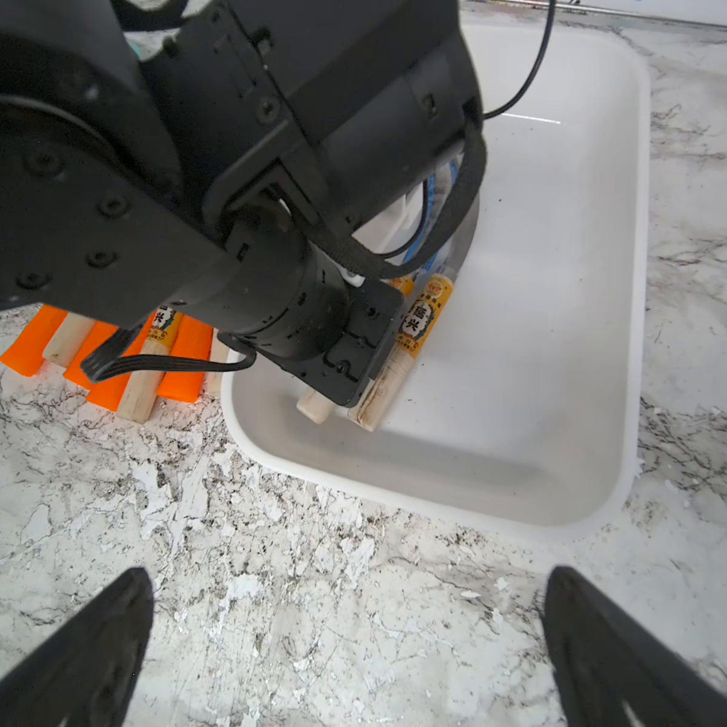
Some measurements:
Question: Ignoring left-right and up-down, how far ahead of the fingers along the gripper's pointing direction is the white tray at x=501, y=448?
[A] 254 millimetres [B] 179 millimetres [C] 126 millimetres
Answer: B

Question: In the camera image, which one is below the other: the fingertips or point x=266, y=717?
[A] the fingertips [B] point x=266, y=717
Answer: B

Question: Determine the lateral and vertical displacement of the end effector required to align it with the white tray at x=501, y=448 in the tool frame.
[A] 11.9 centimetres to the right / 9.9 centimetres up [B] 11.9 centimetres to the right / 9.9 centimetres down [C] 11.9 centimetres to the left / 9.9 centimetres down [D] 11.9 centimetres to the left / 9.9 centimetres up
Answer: B

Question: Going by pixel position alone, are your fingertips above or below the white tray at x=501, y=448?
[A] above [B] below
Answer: B

